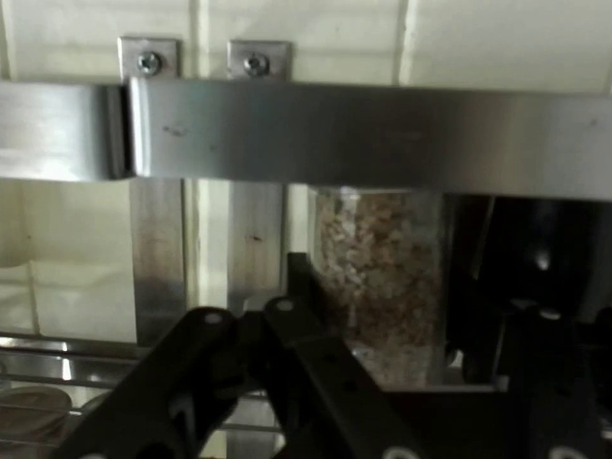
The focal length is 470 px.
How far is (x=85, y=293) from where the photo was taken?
22.3 cm

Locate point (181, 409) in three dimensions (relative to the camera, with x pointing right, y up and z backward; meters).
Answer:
(-0.025, -0.036, -0.092)

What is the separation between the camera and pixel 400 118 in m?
0.112

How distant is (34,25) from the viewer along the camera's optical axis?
18.9 cm

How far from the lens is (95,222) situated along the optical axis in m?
0.212

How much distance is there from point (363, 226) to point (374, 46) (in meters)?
0.092

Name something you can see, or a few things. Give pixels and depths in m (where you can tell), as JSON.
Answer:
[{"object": "dark container", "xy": [546, 241]}, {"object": "steel rail", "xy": [368, 130], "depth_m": 0.113}]

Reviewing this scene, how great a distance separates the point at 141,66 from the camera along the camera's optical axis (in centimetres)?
18.8

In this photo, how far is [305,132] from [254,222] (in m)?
0.098

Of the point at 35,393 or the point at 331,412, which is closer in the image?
the point at 331,412

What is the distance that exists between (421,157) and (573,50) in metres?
0.116

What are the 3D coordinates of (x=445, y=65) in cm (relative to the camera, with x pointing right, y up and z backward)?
(5.5, 6.4, -18.8)

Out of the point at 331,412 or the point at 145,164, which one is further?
the point at 145,164

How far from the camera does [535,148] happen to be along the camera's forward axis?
113mm

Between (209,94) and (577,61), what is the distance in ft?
0.499

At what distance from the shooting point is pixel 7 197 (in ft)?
0.688

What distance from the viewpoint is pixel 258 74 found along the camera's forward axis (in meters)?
0.187

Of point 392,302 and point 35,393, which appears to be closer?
point 392,302
